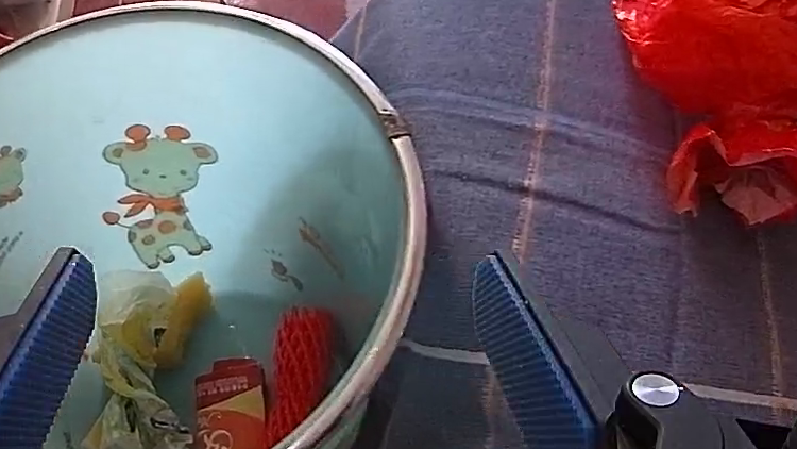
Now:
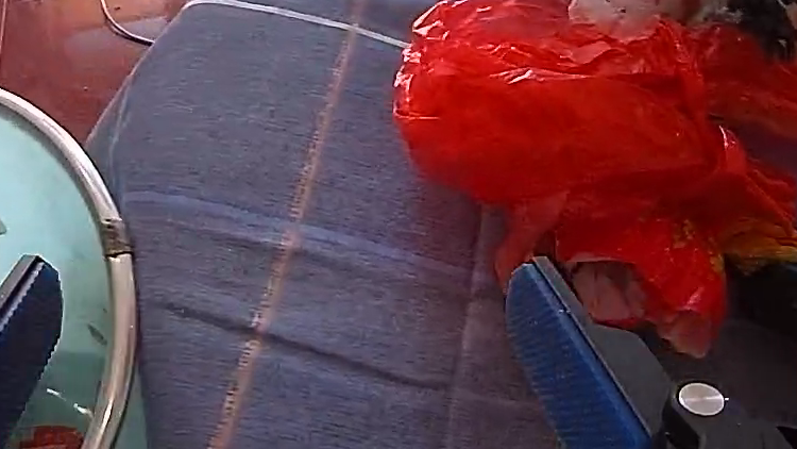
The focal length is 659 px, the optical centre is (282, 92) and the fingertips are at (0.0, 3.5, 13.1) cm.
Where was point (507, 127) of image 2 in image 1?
[718, 49]
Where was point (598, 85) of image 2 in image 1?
[770, 22]
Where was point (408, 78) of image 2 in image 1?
[631, 10]
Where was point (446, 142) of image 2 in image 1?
[676, 58]
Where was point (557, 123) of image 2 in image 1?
[749, 49]
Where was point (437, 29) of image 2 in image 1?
out of view
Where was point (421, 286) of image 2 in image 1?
[644, 161]
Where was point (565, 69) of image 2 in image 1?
[747, 9]
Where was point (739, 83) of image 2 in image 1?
out of view
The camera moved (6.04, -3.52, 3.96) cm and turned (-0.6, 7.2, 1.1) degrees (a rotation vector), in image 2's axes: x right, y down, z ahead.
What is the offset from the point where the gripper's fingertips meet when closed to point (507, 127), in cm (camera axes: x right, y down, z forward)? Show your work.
In image 1: (718, 49)
Lens distortion: too large to triangulate
Depth by eye ≈ 15.8 cm
Right of the camera ≈ 5.6 cm
Down from the camera ≈ 0.9 cm
From the fingertips = (right, down, depth) − fingertips = (5.6, 0.9, 15.8) − (0.0, 3.5, 13.1) = (5.6, -2.6, 2.7) cm
If I closed now, would that point be between the fingertips? no
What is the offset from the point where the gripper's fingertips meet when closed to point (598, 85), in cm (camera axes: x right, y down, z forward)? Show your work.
In image 1: (770, 22)
Lens distortion: too large to triangulate
Depth by eye ≈ 16.0 cm
Right of the camera ≈ 8.4 cm
Down from the camera ≈ -0.2 cm
From the fingertips = (right, down, depth) − fingertips = (8.4, -0.2, 16.0) − (0.0, 3.5, 13.1) = (8.4, -3.7, 2.9) cm
If I closed now, would that point be between the fingertips? no
